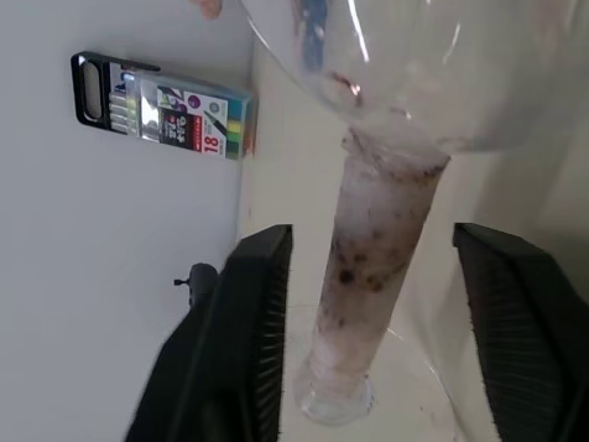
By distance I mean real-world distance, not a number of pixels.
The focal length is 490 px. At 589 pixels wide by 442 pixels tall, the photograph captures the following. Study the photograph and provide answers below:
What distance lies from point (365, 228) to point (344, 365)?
0.036 metres

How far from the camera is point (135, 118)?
20.91 inches

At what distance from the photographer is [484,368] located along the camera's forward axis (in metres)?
0.077

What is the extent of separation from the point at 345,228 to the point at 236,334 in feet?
0.132

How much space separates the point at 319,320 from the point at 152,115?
0.460m

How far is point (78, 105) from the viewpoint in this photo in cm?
54.2

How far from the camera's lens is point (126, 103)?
526 mm

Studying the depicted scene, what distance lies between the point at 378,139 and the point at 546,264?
32 millimetres

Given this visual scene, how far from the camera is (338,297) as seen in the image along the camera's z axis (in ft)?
0.312

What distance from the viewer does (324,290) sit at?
4.01 inches

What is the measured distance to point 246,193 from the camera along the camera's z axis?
56.3 centimetres

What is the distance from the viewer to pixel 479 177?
10.7 cm

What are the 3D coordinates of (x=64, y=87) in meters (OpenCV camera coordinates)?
(-0.251, -0.147, 0.538)

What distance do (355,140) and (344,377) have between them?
0.189 ft

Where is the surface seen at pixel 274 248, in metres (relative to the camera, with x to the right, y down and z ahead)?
(-0.003, 0.005, 0.085)

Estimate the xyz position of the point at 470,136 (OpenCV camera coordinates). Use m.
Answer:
(0.024, -0.011, 0.064)

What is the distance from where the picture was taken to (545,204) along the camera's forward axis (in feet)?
0.309
